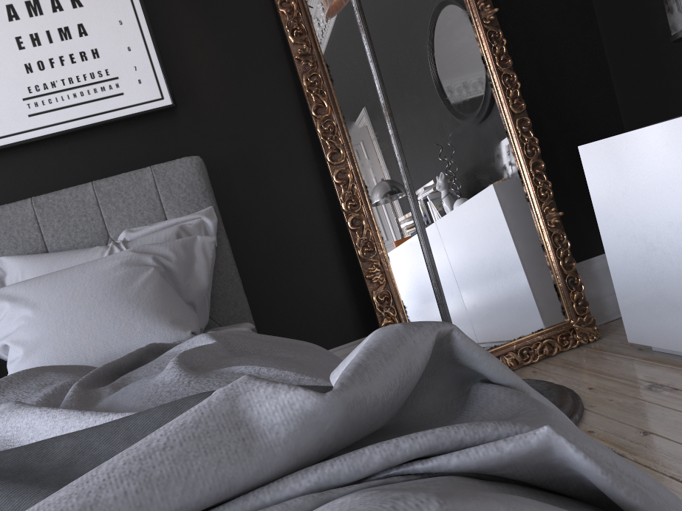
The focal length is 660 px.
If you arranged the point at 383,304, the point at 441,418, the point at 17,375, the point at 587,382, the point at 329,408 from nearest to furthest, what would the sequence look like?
the point at 329,408, the point at 441,418, the point at 17,375, the point at 587,382, the point at 383,304

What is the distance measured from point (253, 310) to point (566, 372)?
1355 mm

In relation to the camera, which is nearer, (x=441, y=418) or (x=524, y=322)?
(x=441, y=418)

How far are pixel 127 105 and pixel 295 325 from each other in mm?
1159

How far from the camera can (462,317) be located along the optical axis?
290cm

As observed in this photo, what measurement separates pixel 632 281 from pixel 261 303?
1.53 meters

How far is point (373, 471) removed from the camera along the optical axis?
55cm

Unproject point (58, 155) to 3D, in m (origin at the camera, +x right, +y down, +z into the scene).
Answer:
(-1.15, -0.41, 2.68)

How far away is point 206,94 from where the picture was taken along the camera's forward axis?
2.83m

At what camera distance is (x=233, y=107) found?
2854 mm

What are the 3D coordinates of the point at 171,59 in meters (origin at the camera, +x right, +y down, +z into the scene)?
(-0.71, -0.83, 2.79)

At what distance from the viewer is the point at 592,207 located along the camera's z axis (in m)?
3.28

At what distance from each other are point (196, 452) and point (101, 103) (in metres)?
2.43

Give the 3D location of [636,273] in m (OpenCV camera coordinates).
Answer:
(1.15, 0.07, 2.53)

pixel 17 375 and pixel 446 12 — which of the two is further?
pixel 446 12

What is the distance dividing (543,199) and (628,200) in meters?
0.59

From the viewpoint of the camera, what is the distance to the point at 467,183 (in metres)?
2.96

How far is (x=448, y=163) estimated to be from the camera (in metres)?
2.95

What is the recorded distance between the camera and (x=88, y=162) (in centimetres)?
271

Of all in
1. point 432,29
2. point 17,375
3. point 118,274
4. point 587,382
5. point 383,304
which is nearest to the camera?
point 17,375

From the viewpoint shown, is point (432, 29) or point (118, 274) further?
point (432, 29)

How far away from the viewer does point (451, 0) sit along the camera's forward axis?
9.93 ft

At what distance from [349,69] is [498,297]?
1.21 meters
